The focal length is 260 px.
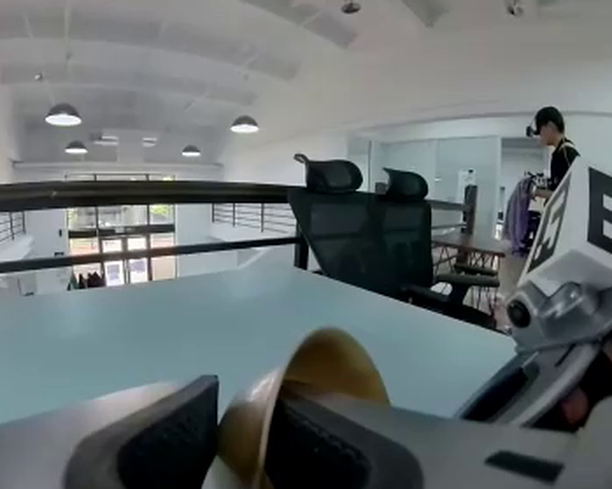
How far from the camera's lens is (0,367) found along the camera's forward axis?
6.87 inches

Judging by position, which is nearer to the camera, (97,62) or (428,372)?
(428,372)

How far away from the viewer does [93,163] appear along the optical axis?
4922 millimetres

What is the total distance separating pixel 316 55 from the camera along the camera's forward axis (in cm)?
434.1

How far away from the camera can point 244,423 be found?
0.282 feet

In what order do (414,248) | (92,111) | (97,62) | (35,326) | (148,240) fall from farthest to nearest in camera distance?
(148,240) → (92,111) → (97,62) → (414,248) → (35,326)

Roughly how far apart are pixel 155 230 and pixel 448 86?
23.555ft

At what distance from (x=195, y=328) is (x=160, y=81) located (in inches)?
221.00

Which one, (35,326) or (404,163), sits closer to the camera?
(35,326)

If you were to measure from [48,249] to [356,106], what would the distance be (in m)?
7.305

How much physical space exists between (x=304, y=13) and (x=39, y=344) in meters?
4.555

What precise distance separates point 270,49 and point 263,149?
94.55 inches

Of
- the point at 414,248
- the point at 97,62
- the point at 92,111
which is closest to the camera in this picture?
the point at 414,248

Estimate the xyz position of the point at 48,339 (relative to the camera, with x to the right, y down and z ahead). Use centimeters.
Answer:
(-37.8, 14.6, 26.4)

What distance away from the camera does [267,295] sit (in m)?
0.577

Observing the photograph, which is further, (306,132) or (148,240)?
(148,240)

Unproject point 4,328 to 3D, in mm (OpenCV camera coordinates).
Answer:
(-483, 141, 245)

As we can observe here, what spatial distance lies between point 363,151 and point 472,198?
305.4cm

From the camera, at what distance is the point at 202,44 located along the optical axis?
3543 mm

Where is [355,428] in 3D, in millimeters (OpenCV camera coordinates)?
(16, 51, 67)

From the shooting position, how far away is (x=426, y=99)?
3.785 meters

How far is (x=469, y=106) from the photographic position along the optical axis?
11.336 ft

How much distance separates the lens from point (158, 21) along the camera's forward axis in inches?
109.28
